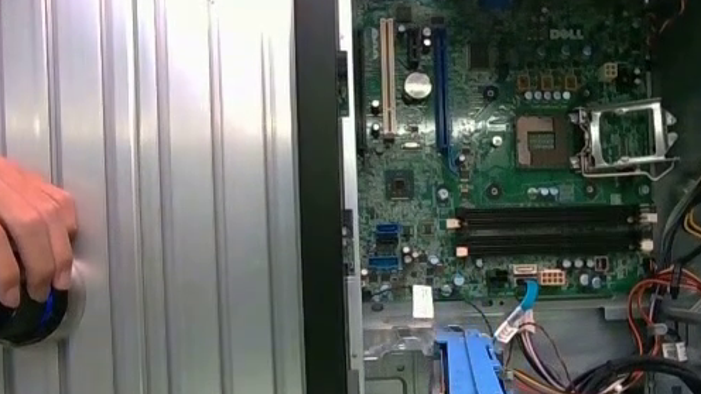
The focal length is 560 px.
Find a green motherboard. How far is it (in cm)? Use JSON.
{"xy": [476, 195], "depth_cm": 42.5}
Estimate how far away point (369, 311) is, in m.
0.419
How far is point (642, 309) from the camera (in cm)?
43.4
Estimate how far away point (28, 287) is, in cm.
36.9
